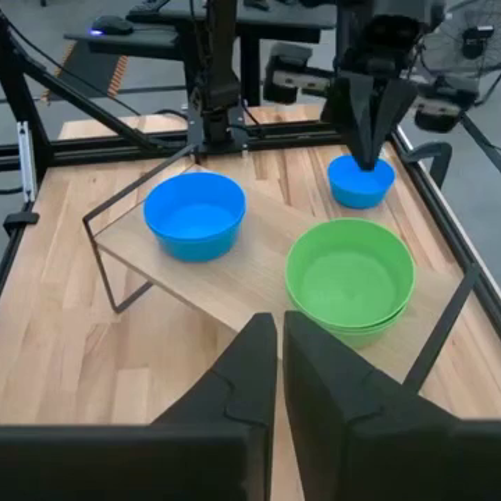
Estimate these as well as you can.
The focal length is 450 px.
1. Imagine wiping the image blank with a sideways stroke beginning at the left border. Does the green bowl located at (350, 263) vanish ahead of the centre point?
no
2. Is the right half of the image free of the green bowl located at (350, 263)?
no
